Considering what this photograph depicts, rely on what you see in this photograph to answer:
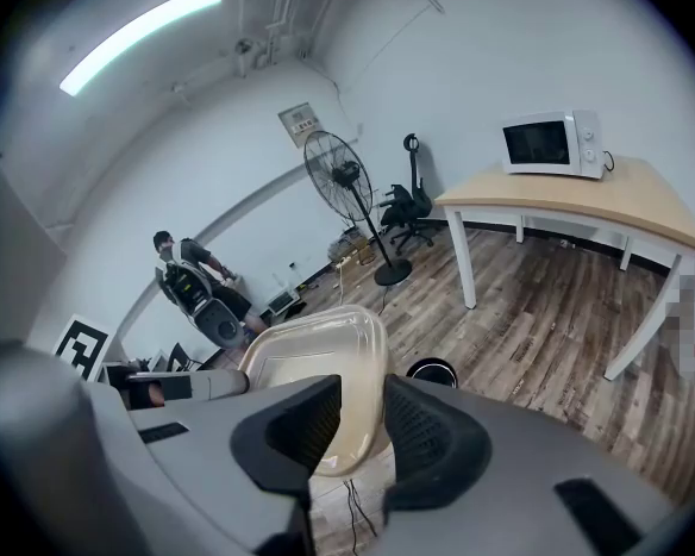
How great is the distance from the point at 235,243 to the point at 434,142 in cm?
268.8

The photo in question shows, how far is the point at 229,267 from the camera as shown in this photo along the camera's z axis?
2284mm

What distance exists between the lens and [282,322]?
2.277 metres

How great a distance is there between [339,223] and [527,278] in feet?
7.881

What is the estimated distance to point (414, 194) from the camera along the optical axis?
6.071 ft

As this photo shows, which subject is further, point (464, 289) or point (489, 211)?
point (464, 289)

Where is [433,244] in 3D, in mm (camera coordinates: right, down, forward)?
(992, -393, 1955)

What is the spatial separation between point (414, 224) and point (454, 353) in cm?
170.2

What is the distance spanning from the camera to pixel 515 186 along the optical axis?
0.518m

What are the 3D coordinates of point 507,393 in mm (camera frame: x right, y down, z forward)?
(765, 552, 591)

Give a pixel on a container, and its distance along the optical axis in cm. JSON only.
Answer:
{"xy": [432, 370], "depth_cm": 74.2}

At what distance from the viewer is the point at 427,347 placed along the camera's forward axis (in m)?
1.044

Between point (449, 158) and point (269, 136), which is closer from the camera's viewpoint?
point (449, 158)

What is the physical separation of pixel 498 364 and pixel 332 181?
1.740 meters

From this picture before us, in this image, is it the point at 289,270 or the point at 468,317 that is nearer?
the point at 468,317

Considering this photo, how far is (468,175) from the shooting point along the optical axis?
1488 mm

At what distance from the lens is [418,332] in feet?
3.832

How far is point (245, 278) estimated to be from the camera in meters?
2.402
